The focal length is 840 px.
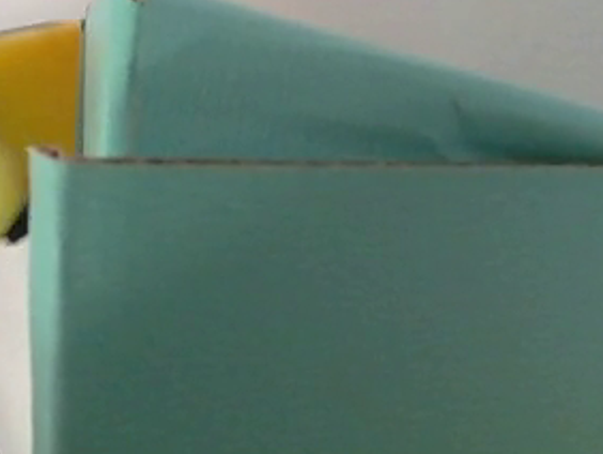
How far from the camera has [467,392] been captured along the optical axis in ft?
0.202

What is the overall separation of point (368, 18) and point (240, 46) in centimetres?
15.5

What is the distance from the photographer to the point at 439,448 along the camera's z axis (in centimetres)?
6.2

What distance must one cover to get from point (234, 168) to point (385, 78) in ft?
0.050

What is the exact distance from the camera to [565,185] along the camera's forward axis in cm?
6.0

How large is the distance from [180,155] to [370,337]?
0.74 inches

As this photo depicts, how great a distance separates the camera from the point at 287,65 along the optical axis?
6.1 cm

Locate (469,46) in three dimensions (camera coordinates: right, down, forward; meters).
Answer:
(0.036, -0.039, 0.182)

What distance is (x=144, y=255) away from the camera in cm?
5.4

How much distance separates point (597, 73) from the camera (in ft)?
0.511

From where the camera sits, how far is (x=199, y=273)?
5.5 centimetres

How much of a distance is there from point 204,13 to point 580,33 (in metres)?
0.117

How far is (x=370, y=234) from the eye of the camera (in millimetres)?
57

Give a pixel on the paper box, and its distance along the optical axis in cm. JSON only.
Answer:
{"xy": [323, 397], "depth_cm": 5.9}

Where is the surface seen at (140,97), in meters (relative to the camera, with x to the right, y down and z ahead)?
(-0.011, -0.009, 0.059)
